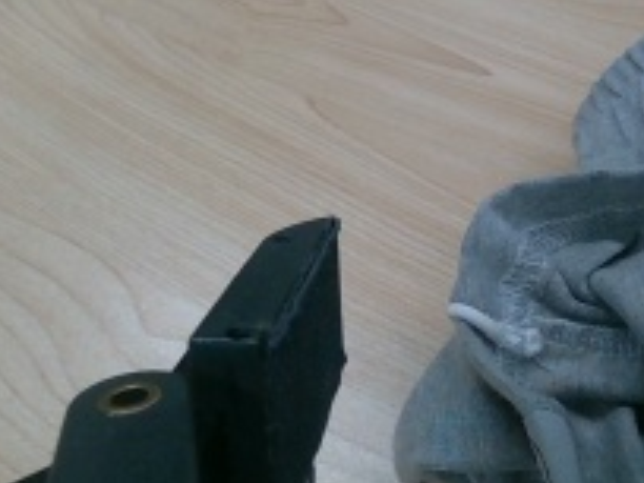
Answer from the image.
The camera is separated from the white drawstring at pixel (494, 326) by 13.7 centimeters.
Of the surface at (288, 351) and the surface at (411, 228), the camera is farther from the surface at (411, 228).
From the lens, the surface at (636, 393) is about 13.0 centimeters away.
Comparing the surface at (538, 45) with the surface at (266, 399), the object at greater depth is the surface at (538, 45).
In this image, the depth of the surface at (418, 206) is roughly 24.1 centimeters.
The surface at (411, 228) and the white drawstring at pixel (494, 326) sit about 10.1 centimeters from each other.
